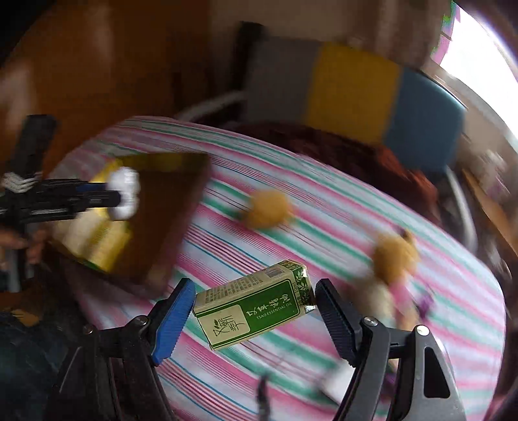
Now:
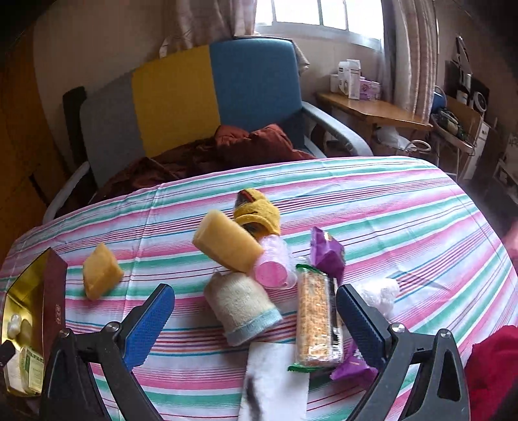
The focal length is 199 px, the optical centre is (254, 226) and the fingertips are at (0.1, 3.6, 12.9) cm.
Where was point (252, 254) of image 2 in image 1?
[396, 275]
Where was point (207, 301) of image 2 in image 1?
[354, 289]
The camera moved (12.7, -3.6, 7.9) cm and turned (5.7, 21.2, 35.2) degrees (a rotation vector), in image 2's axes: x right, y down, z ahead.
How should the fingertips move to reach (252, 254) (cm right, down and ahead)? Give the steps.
In image 1: (396, 275)
Lens distortion: too large to triangulate
Depth by eye ≈ 19.5 cm
Right of the camera = (x − centre x) × depth ÷ focal length = (252 − 254) × 19.5 ÷ 199 = -0.2 cm
Down from the camera = (y − centre y) × depth ÷ focal length = (254 − 226) × 19.5 ÷ 199 = 2.7 cm
From the fingertips = (right, down, depth) − fingertips = (-0.2, 2.7, 19.5) − (0.1, 3.6, 12.9) = (-0.3, -0.9, 6.6) cm
Would closing now pinch that exact spot? no
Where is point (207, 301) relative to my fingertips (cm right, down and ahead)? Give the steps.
In image 1: (354, 289)
Lens distortion: too large to triangulate
Depth by eye ≈ 19.3 cm
Right of the camera ≈ -4.9 cm
Down from the camera ≈ 7.7 cm
From the fingertips = (right, down, depth) − fingertips = (-4.9, 7.7, 19.3) − (0.1, 3.6, 12.9) = (-5.0, 4.1, 6.4) cm
Would closing now pinch that exact spot? no
